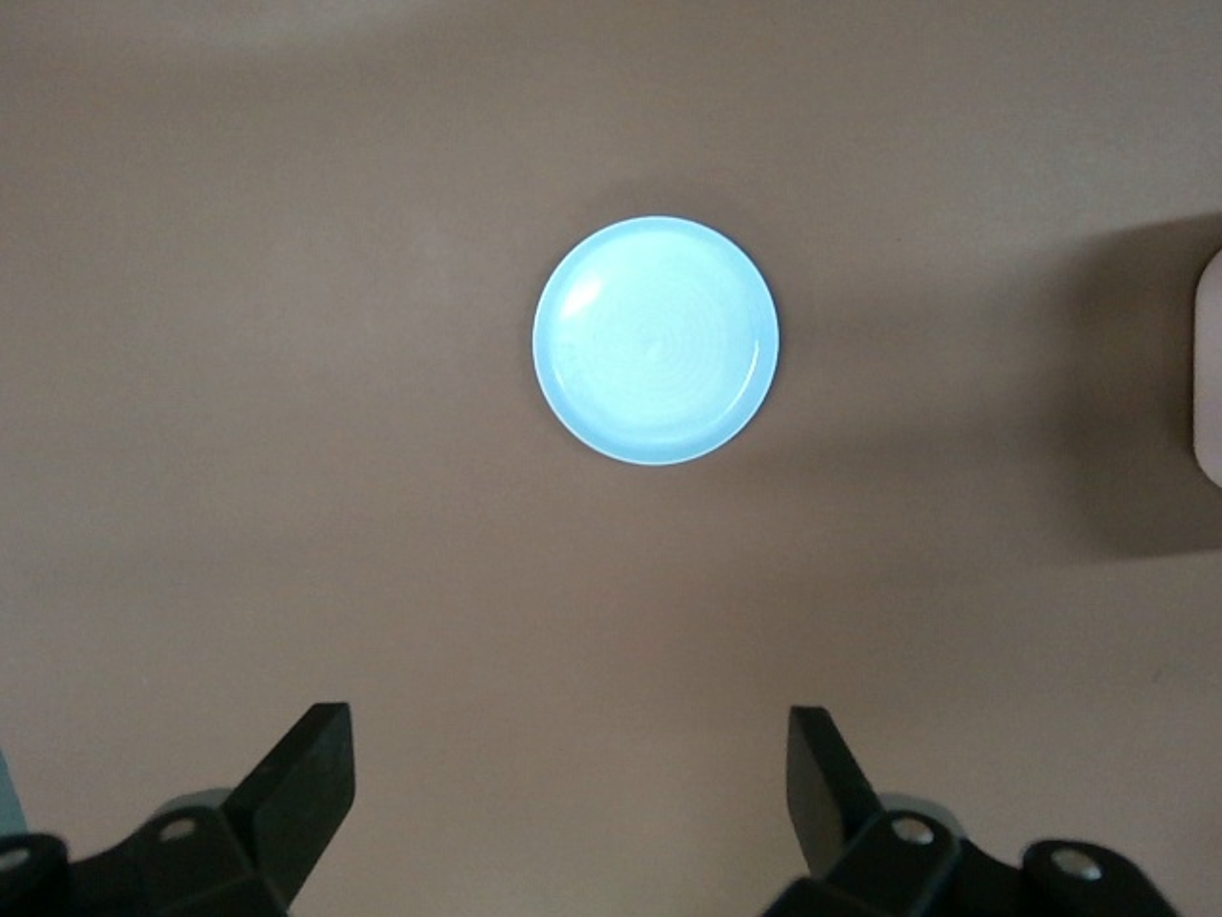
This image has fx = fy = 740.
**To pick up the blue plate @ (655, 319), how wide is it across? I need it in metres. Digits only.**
0.185

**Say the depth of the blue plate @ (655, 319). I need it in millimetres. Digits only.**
564

